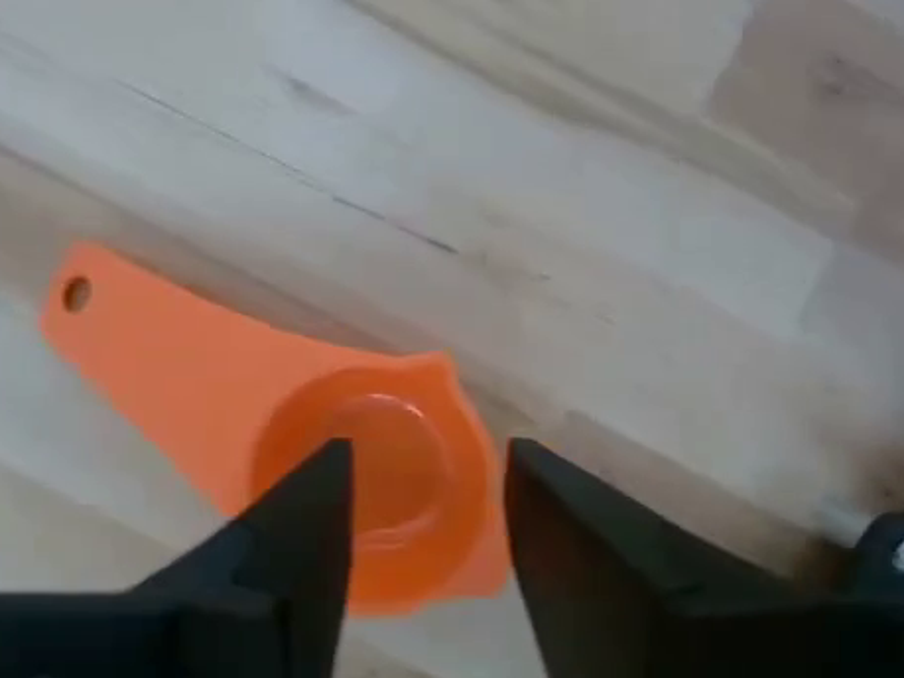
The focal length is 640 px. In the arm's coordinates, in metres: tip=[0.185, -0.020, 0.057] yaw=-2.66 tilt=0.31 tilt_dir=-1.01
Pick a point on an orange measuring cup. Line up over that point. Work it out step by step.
Orange measuring cup: pixel (239, 393)
Going straight down, the gripper lands at: (416, 421)
Error right in the picture ≈ -0.043 m
Error up in the picture ≈ 0.008 m
Picture right, in the arm's axes = (cos(yaw), sin(yaw)) = (cos(-2.66), sin(-2.66)) = (-0.886, -0.463)
Picture up, in the arm's axes = (-sin(yaw), cos(yaw)) = (0.463, -0.886)
Move = error right × picture right + error up × picture up = -0.043 × (-0.886, -0.463) + 0.008 × (0.463, -0.886) = (0.042, 0.013) m
Goal = tip + move = (0.185, -0.020) + (0.042, 0.013) = (0.227, -0.007) m
Length of the move = √(0.042² + 0.013²) = 0.044 m
Already lined up (within 0.02 m)? 0.044 ≥ 0.02, so no
